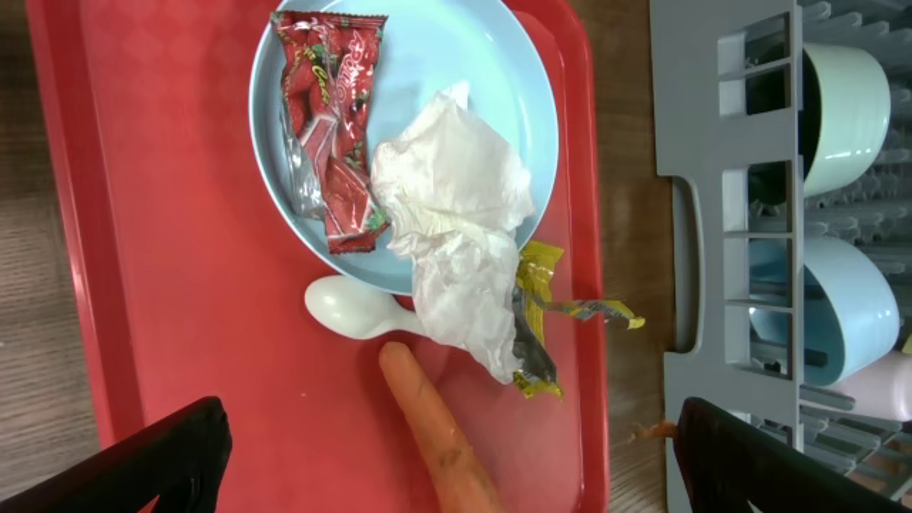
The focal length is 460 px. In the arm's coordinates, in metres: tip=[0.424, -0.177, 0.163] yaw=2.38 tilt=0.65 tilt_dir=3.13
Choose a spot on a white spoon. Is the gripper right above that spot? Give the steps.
White spoon: at (349, 307)
Spot straight below the gripper: (296, 312)
Gap right in the picture ≈ 0.026 m
Gap up in the picture ≈ 0.002 m
Picture right, in the arm's axes = (cos(yaw), sin(yaw)) = (cos(2.38), sin(2.38)) = (-0.724, 0.690)
Picture up, in the arm's axes = (-sin(yaw), cos(yaw)) = (-0.690, -0.724)
Move = gap right × picture right + gap up × picture up = 0.026 × (-0.724, 0.690) + 0.002 × (-0.690, -0.724) = (-0.020, 0.016) m
New position = tip + move = (0.424, -0.177) + (-0.020, 0.016) = (0.404, -0.161) m
Length of the move = √((-0.020)² + 0.016²) = 0.026 m
Lined up (within 0.02 m)? 0.026 ≥ 0.02, so no
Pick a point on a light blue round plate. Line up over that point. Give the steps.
Light blue round plate: at (453, 42)
Spot straight below the gripper: (296, 312)
Gap right in the picture ≈ 0.089 m
Gap up in the picture ≈ 0.158 m
Picture right, in the arm's axes = (cos(yaw), sin(yaw)) = (cos(2.38), sin(2.38)) = (-0.724, 0.690)
Picture up, in the arm's axes = (-sin(yaw), cos(yaw)) = (-0.690, -0.724)
Move = gap right × picture right + gap up × picture up = 0.089 × (-0.724, 0.690) + 0.158 × (-0.690, -0.724) = (-0.173, -0.053) m
New position = tip + move = (0.424, -0.177) + (-0.173, -0.053) = (0.251, -0.230) m
Length of the move = √((-0.173)² + (-0.053)²) = 0.181 m
Already lined up (within 0.02 m)? 0.181 ≥ 0.02, so no
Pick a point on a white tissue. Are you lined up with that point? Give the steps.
White tissue: at (451, 178)
Spot straight below the gripper: (296, 312)
Gap right in the picture ≈ 0.065 m
Gap up in the picture ≈ 0.069 m
Picture right, in the arm's axes = (cos(yaw), sin(yaw)) = (cos(2.38), sin(2.38)) = (-0.724, 0.690)
Picture up, in the arm's axes = (-sin(yaw), cos(yaw)) = (-0.690, -0.724)
Move = gap right × picture right + gap up × picture up = 0.065 × (-0.724, 0.690) + 0.069 × (-0.690, -0.724) = (-0.095, -0.005) m
New position = tip + move = (0.424, -0.177) + (-0.095, -0.005) = (0.329, -0.182) m
Length of the move = √((-0.095)² + (-0.005)²) = 0.095 m
Lined up (within 0.02 m)? 0.095 ≥ 0.02, so no
